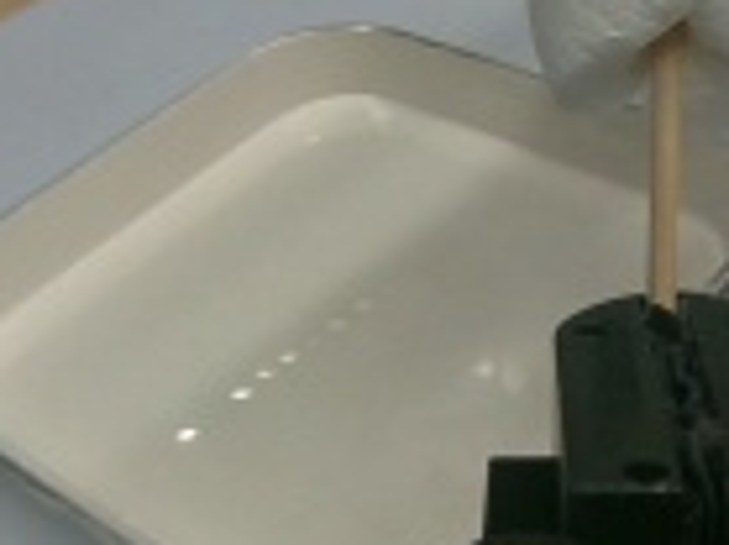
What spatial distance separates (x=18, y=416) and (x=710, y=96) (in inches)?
6.51

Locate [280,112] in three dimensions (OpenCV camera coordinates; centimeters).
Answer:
(-2.1, -4.2, 31.8)

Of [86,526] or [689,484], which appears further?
[86,526]

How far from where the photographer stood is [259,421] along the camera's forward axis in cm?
23.9

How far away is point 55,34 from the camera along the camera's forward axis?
1.258 ft

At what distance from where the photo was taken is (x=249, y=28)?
36.5 cm

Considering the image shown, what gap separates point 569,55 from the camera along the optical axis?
0.151 metres

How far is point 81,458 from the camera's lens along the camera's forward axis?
24.1 centimetres

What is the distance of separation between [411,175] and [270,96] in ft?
0.164

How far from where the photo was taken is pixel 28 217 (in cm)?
28.1

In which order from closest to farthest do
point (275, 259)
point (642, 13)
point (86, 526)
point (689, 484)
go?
1. point (689, 484)
2. point (642, 13)
3. point (86, 526)
4. point (275, 259)

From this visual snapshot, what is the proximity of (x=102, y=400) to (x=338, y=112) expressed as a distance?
0.351 feet

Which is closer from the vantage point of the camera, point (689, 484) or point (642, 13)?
point (689, 484)

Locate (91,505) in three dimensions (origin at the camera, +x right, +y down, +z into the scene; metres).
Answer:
(-0.047, 0.042, 0.209)

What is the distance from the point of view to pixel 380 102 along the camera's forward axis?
1.038 ft

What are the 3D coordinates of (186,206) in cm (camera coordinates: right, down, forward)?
(-4.3, -1.6, 29.8)

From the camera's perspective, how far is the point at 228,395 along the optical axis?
0.246 meters

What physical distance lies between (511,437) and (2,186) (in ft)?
0.558

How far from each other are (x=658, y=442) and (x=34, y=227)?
0.225 meters

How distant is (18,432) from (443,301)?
0.306ft

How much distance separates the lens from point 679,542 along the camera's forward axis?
0.074m

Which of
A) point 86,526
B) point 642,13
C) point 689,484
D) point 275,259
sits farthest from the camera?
point 275,259
